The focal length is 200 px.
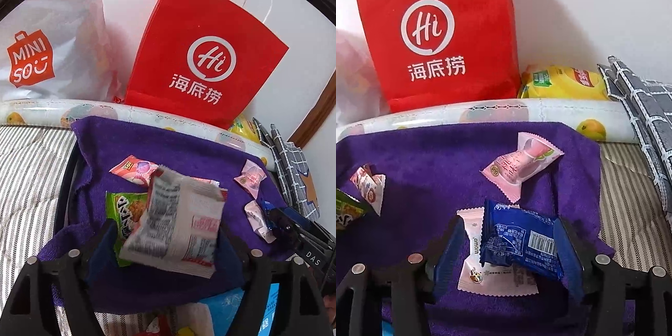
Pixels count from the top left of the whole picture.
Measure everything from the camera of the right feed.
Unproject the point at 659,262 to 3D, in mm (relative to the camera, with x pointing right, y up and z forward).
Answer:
(136, -84, 123)

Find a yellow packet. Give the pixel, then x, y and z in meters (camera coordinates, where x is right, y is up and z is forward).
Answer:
[564,82], at (0.090, 0.128, 0.274)

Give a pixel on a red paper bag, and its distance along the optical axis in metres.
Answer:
(443,31), 0.208 metres

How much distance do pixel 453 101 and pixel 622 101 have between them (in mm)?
240

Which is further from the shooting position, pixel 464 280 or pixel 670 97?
pixel 670 97

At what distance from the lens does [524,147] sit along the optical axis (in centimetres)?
19.3

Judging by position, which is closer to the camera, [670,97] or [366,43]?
[670,97]

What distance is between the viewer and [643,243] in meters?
0.14

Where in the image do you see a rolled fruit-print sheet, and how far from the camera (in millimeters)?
(537, 116), 224 millimeters

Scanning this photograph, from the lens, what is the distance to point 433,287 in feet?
0.20

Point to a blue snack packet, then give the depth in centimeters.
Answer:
(524, 240), 12.7 centimeters

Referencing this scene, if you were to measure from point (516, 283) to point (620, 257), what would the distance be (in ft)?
0.30

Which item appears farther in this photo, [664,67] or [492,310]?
[664,67]

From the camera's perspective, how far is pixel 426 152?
0.24 meters

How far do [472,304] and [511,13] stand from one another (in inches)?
11.82

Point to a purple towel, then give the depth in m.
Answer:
[440, 159], 0.231 m

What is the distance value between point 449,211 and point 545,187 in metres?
0.09

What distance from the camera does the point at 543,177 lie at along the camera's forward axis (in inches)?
7.36

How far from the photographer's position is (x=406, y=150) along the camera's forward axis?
0.792 feet

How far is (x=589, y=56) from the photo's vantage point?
318 millimetres

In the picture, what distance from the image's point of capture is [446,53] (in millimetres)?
230

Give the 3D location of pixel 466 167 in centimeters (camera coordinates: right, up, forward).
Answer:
(-4.0, 0.1, 21.6)
